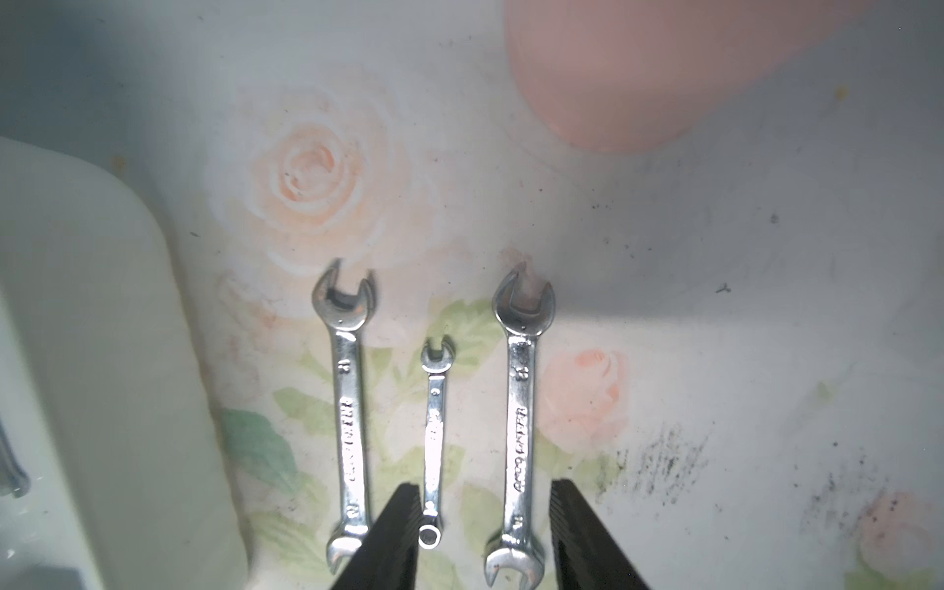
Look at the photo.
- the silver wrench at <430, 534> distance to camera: 16.8 cm
